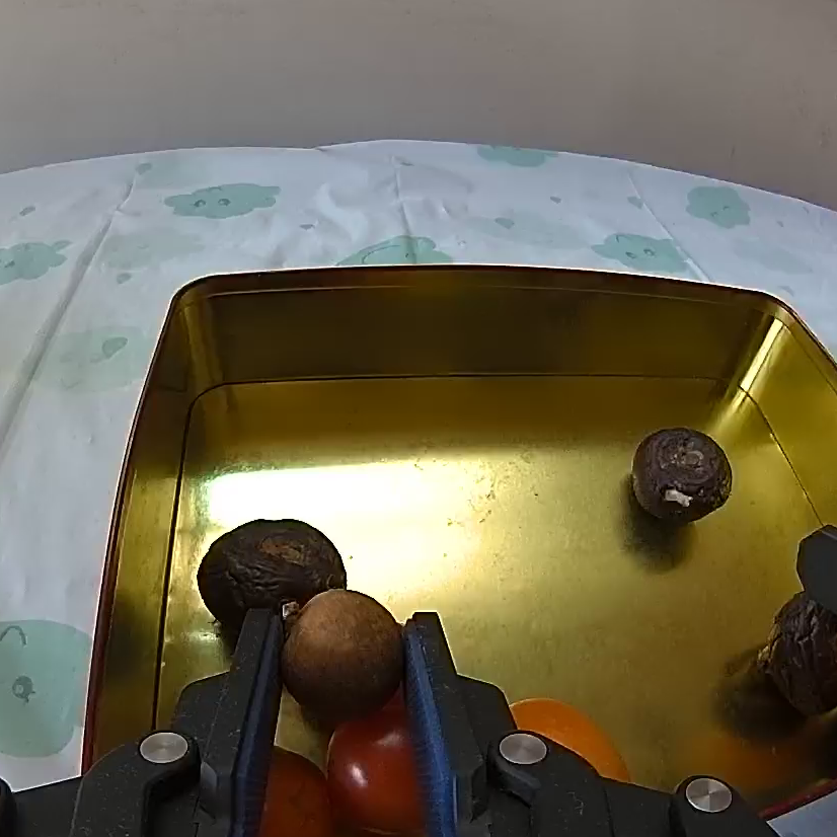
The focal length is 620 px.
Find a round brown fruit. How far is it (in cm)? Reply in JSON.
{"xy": [341, 664], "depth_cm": 10.7}
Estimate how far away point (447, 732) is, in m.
0.08
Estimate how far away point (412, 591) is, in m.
0.18
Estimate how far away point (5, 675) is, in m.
0.16
